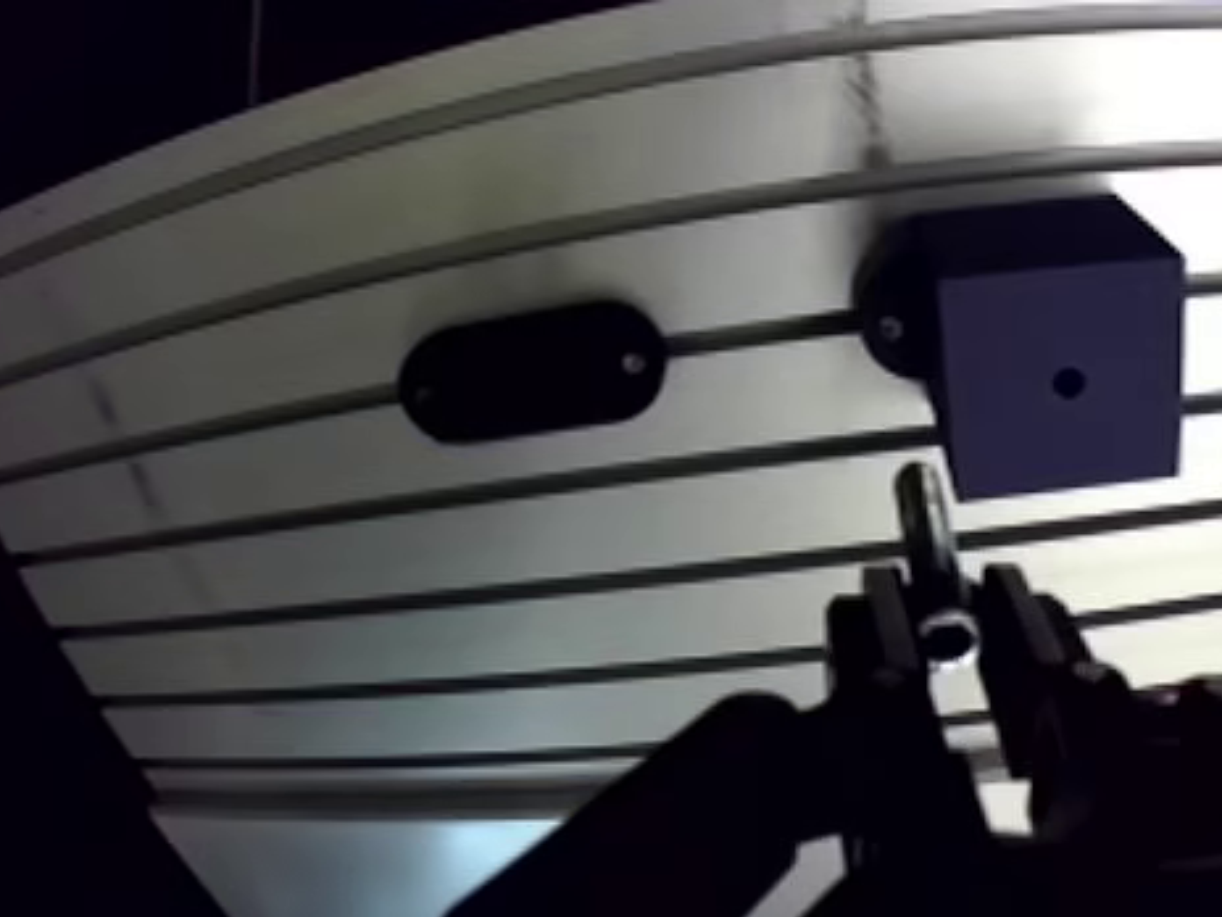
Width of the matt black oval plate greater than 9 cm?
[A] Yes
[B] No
B
